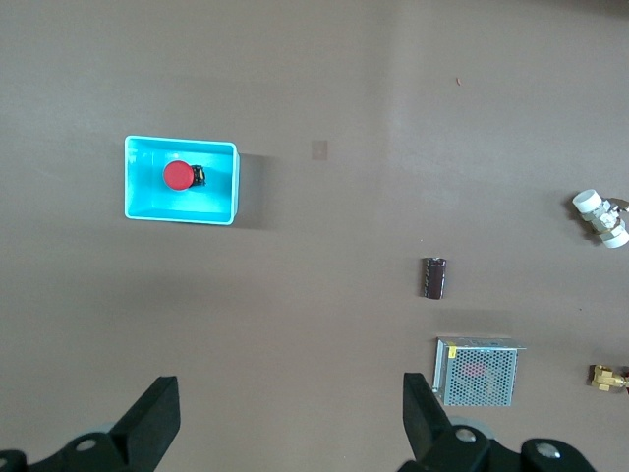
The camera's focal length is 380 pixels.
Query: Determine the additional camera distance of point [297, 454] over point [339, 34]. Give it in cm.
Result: 9.2 cm
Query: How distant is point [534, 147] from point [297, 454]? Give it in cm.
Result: 63.0 cm
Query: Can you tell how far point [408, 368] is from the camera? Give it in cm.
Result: 62.8 cm
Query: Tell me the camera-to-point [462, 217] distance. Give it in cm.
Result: 59.6 cm
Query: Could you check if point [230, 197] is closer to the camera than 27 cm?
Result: no
